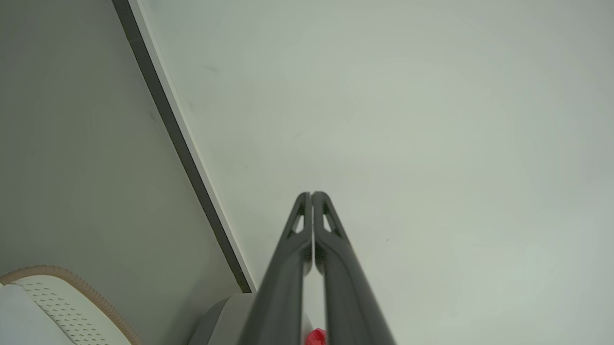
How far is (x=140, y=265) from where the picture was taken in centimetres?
57.2

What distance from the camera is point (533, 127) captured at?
2.018 ft

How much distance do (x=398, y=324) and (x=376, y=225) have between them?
0.528 metres

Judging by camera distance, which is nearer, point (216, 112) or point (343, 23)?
point (343, 23)

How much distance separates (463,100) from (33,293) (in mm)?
868

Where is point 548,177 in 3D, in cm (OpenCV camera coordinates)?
(66.8, 1.2, 66.4)

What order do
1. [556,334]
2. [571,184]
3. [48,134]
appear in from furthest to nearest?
[556,334]
[571,184]
[48,134]

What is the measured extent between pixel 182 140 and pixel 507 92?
857 millimetres

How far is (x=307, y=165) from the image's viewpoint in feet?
2.393

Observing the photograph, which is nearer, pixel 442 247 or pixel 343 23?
pixel 343 23

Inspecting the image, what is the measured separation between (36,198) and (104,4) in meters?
0.462

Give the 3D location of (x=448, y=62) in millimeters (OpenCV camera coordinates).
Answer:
(326, -254, 576)

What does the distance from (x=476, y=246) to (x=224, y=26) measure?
0.970 meters

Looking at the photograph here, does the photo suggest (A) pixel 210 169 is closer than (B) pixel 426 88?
No

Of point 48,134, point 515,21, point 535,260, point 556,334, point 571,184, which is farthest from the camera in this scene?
point 556,334

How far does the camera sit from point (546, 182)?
2.206ft

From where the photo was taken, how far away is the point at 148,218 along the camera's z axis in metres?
0.617

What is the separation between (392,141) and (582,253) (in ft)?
2.495

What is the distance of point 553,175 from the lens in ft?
2.170

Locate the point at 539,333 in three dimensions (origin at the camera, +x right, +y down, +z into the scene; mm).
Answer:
(967, 669, 958)

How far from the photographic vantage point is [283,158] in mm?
726

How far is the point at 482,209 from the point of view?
732 millimetres

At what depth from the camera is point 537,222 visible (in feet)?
2.391
